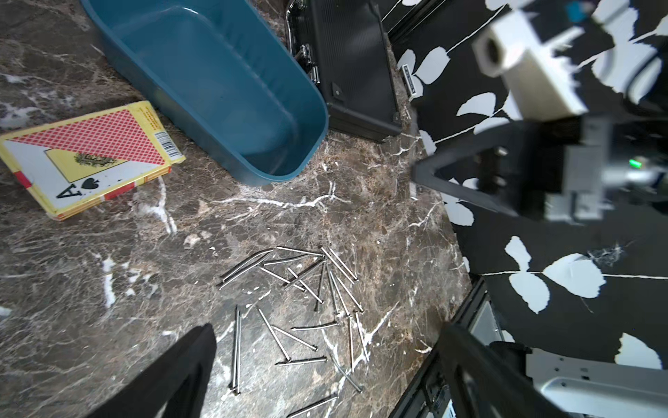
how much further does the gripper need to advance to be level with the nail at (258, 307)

5.3 inches

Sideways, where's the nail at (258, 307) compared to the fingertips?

Left by 3.2 inches

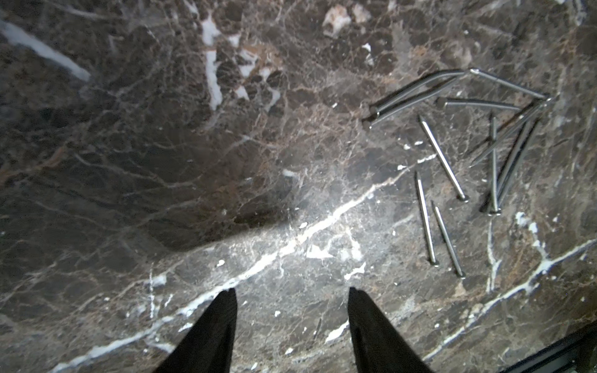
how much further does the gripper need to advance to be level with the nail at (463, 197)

2.9 inches

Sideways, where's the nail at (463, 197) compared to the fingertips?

Right by 5.1 inches

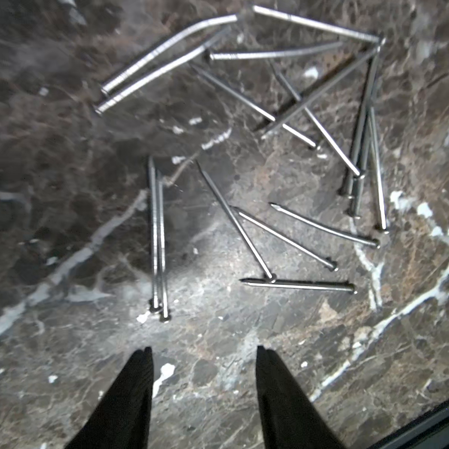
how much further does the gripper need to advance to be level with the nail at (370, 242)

2.7 inches

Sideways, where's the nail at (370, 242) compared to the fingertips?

Right by 3.9 inches

